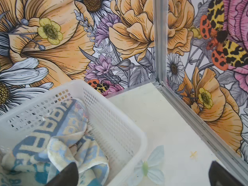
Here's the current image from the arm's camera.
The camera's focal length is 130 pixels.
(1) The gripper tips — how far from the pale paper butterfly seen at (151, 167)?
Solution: 24.7 cm
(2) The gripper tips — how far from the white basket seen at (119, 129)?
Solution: 25.1 cm
